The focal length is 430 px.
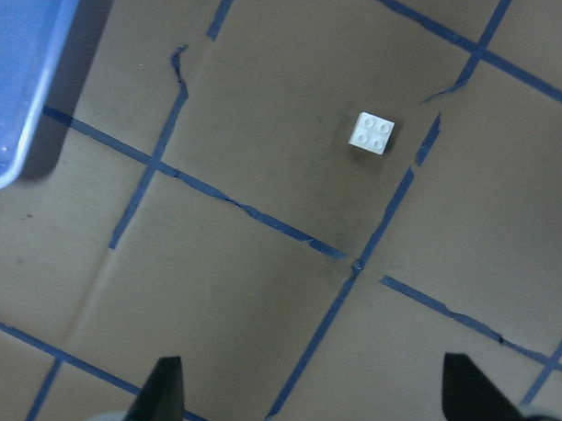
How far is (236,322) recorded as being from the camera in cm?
45.6

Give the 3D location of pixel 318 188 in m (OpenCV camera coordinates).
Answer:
(0.038, -0.022, 0.432)

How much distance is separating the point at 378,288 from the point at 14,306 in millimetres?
390

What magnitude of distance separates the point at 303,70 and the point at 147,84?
0.153 metres

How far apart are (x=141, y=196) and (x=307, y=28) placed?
233 mm

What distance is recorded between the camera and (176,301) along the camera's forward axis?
1.489ft

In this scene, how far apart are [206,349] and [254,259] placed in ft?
0.373

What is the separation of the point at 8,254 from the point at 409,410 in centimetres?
46.3

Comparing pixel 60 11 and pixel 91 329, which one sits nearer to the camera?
pixel 60 11

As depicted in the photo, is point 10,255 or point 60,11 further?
point 10,255

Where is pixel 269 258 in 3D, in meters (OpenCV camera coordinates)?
(-0.011, 0.050, 0.445)

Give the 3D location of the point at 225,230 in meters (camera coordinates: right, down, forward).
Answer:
(-0.057, 0.020, 0.441)

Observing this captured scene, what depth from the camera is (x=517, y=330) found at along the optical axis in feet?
1.486

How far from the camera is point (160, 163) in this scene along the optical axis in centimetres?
43.1

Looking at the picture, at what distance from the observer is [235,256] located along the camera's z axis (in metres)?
0.445

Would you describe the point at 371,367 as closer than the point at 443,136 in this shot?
No

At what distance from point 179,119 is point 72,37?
0.128 meters

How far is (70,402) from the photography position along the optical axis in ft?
1.555

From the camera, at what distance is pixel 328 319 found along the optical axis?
1.489 feet

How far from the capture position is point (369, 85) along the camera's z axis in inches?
16.35

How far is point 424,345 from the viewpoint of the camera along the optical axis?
1.499 feet
